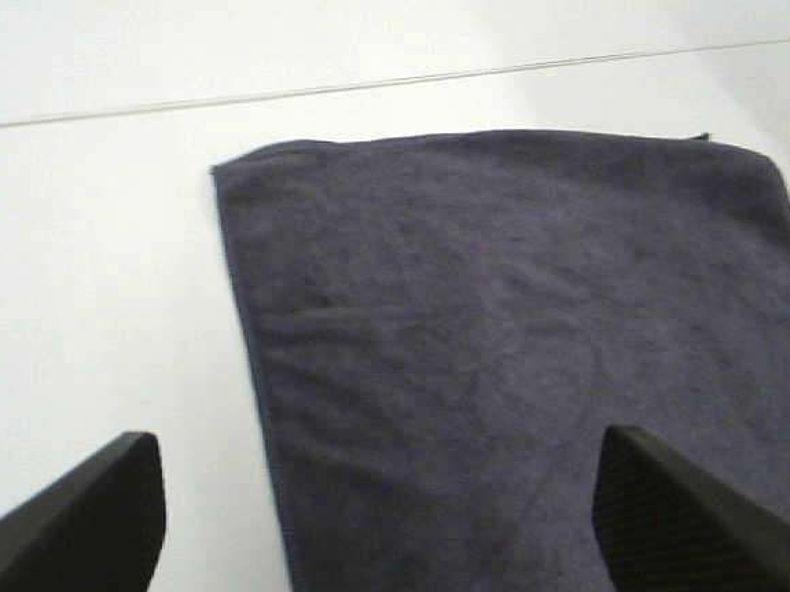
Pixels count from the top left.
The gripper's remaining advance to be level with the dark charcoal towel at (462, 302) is 24 centimeters.
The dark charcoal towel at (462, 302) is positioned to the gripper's right.
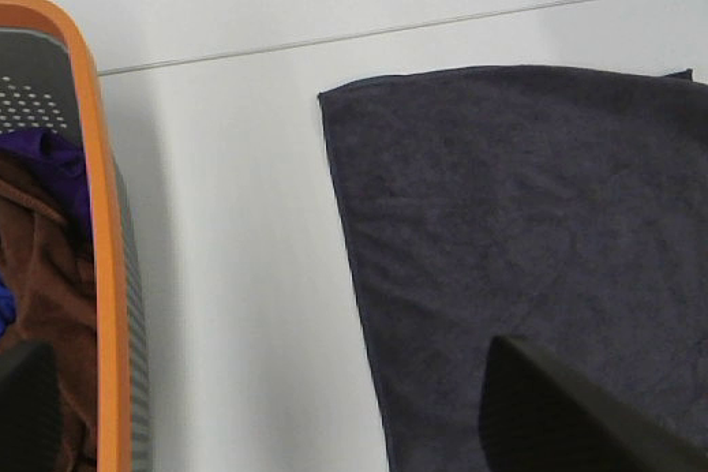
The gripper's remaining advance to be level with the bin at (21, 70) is 34 centimeters.
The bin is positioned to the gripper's left.
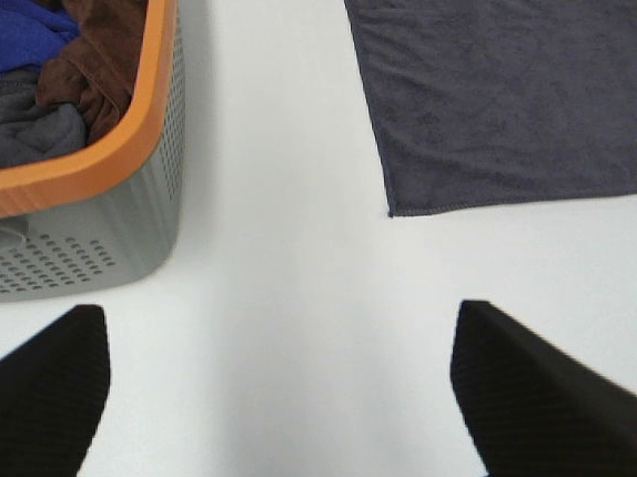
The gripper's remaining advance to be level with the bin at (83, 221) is 16 centimeters.
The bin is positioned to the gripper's left.
